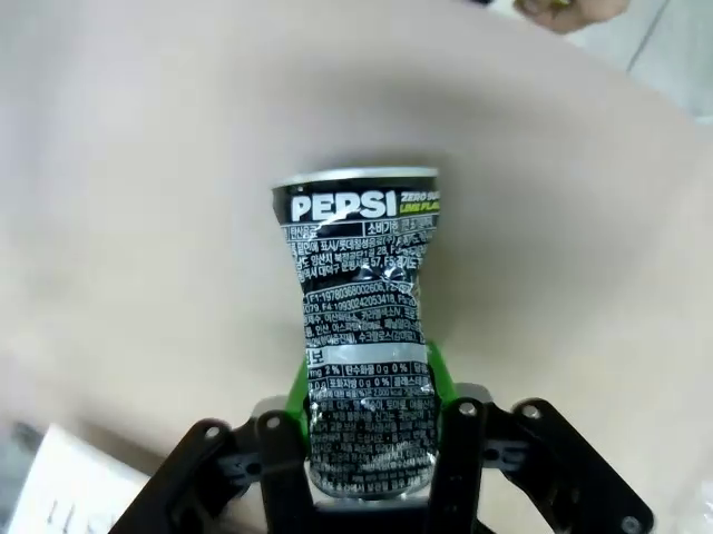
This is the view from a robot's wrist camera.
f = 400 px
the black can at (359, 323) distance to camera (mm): 126
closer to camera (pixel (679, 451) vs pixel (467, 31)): pixel (467, 31)
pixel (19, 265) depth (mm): 202
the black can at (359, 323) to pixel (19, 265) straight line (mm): 237
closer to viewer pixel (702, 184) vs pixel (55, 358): pixel (702, 184)
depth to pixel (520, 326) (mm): 175
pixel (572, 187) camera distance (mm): 155
